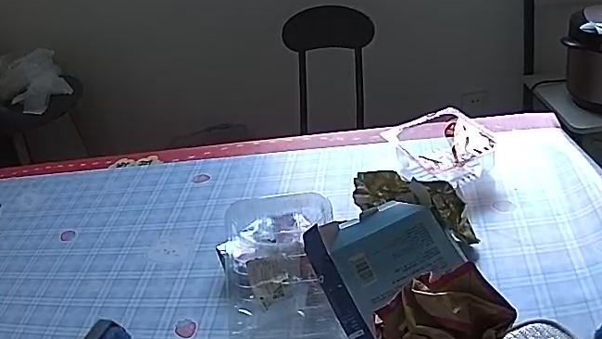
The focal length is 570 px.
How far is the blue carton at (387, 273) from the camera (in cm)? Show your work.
Physical size: about 13.6 cm
Opposite edges: (331, 305), (451, 238)
Size in pixels = sqrt((451 - 331)^2 + (305 - 238)^2) = 137 px
Distance = focal length * physical size / size in pixels = 570 * 13.6 / 137 = 56.6 cm
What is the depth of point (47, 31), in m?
1.501
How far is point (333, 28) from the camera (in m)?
1.455
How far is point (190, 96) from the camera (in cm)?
167.9
